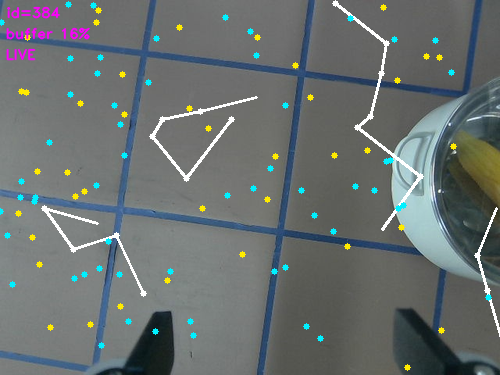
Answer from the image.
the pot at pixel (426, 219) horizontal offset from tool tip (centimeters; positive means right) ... 19
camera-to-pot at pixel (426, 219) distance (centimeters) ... 42
